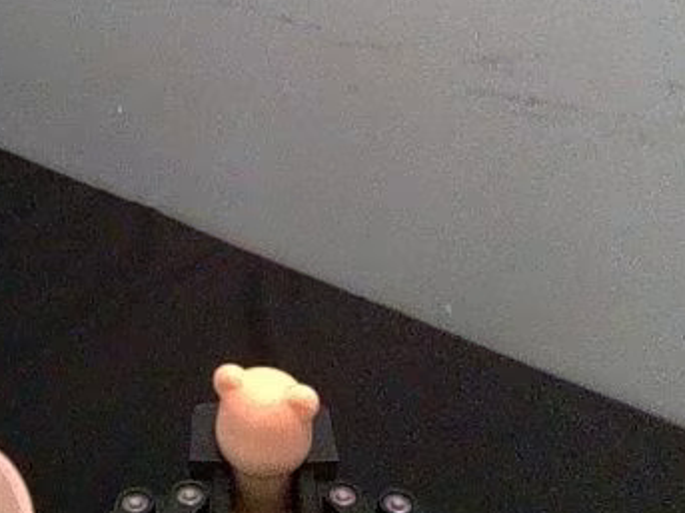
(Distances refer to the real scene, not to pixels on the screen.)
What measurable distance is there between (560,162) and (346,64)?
139 mm

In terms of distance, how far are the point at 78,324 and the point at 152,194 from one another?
6.53 inches

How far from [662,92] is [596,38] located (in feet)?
0.136

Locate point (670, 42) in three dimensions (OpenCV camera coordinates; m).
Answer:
(0.157, -0.105, 0.399)

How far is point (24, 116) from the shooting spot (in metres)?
0.664

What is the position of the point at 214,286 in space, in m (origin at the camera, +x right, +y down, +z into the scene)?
(-0.088, 0.020, 0.536)

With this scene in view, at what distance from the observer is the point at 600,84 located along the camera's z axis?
0.423m

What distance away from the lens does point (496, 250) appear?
49.4 cm

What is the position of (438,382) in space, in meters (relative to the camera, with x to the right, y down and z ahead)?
(0.053, 0.072, 0.478)

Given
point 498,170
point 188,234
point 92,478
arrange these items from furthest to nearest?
point 188,234 → point 498,170 → point 92,478

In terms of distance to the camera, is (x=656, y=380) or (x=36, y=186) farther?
(x=36, y=186)

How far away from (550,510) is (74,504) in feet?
0.748

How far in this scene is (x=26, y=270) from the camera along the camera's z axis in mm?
531

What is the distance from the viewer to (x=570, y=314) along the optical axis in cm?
48.8

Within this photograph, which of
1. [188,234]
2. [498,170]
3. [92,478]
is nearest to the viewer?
[92,478]

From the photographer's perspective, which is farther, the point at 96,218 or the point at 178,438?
the point at 96,218

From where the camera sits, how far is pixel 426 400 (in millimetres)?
464

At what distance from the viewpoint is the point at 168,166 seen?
0.601 meters

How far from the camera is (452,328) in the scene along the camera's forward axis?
1.750ft

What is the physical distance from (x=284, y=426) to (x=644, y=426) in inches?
14.66

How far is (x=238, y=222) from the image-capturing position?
588 millimetres

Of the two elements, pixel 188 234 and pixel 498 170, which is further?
pixel 188 234

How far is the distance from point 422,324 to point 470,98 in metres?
0.150
